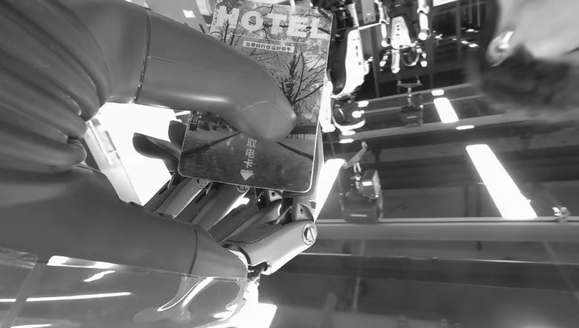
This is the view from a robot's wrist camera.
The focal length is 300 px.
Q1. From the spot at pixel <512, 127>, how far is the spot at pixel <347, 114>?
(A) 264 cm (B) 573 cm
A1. (A)

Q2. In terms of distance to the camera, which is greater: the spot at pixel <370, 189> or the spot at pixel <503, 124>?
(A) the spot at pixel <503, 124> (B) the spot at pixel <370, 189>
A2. (A)

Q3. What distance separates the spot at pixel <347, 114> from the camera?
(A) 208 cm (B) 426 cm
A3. (A)

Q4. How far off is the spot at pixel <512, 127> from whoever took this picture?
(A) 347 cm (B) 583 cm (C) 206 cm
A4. (A)

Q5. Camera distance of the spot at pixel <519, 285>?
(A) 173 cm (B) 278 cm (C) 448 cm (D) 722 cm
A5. (A)

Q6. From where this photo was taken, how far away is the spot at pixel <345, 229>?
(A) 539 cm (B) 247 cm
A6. (B)

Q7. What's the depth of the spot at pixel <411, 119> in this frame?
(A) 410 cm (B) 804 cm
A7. (A)

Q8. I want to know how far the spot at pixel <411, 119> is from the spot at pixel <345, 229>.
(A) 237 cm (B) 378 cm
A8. (A)

